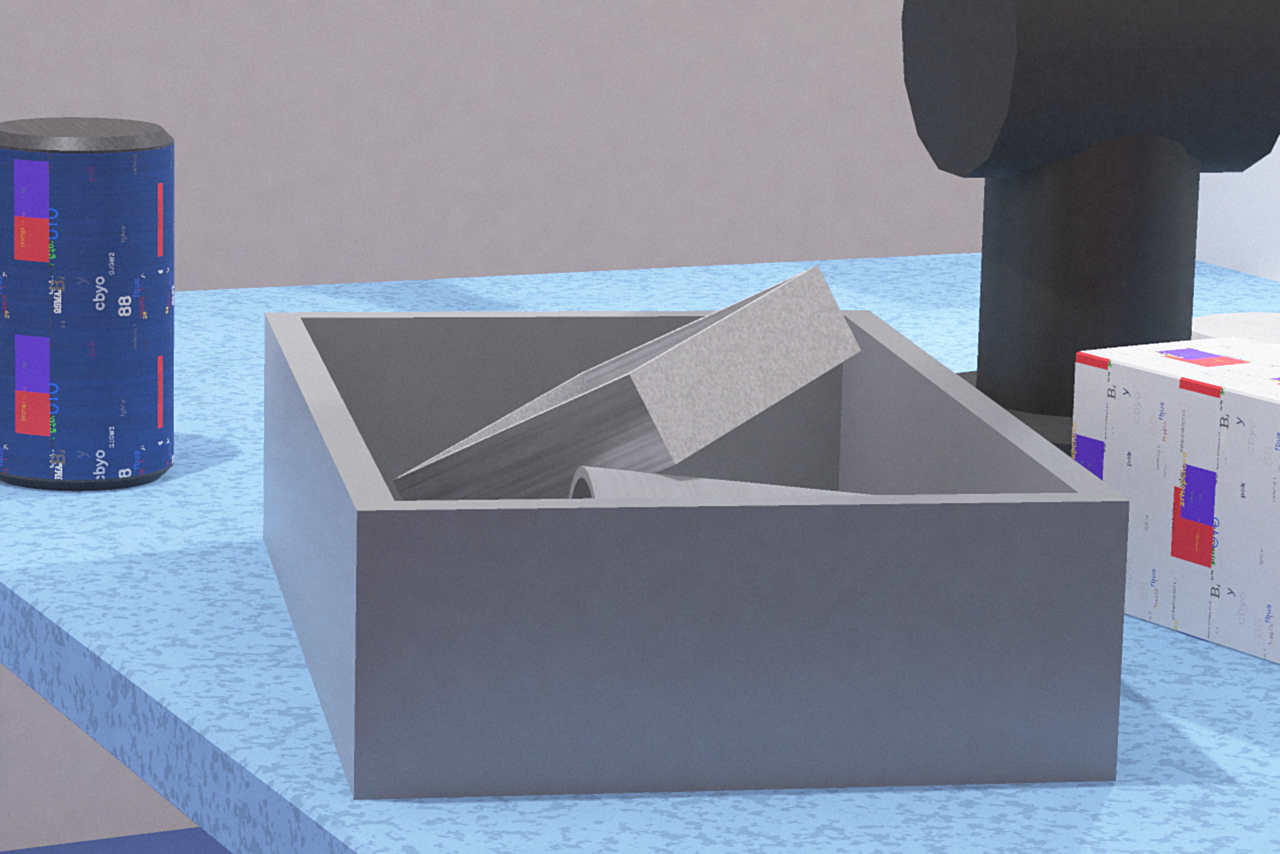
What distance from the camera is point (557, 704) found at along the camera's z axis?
1006 mm

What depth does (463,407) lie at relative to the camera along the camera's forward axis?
1.28m

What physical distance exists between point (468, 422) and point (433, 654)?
0.961 ft

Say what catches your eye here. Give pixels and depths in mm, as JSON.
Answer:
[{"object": "can", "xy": [86, 303], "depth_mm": 1342}]

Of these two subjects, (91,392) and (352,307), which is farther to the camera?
(352,307)

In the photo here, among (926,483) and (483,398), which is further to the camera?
(483,398)

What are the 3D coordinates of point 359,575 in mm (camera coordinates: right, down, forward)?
(-70, 37, 991)

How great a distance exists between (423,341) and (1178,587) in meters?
0.26

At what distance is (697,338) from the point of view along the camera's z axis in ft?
3.55

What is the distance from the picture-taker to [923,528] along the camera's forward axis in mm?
1014

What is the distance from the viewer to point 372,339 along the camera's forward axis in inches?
50.18

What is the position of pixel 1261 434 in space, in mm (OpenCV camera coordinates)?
(182, 2, 1157)

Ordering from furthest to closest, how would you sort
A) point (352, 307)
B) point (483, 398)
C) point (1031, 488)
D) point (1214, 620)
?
point (352, 307), point (483, 398), point (1214, 620), point (1031, 488)

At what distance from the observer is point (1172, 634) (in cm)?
119.5

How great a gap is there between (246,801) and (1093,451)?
1.048ft

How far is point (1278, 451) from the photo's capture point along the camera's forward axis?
115.2 cm

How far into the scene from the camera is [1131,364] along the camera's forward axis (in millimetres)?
1205

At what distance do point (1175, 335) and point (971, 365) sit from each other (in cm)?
29.2
